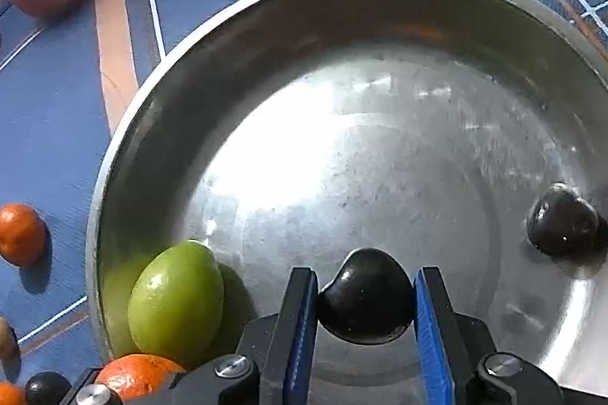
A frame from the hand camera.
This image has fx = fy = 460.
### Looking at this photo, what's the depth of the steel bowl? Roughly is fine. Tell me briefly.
About 0.17 m from the camera.

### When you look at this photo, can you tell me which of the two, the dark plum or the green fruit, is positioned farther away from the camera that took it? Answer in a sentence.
My answer is the green fruit.

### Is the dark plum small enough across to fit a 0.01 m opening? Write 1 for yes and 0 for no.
0

